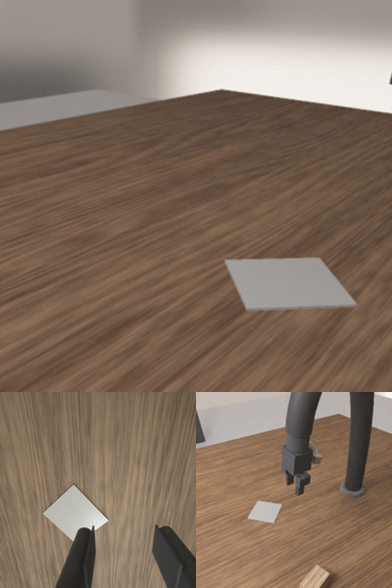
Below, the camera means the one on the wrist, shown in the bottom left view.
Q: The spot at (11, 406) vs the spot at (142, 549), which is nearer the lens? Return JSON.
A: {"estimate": "spot at (11, 406)"}
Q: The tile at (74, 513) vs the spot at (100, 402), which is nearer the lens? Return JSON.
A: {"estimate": "spot at (100, 402)"}
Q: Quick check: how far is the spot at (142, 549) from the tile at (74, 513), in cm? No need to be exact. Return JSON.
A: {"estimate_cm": 15}
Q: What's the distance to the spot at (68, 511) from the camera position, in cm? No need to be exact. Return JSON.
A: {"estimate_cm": 23}
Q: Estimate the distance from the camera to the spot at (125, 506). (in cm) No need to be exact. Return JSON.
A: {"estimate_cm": 21}
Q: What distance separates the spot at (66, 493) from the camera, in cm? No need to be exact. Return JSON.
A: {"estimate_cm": 22}
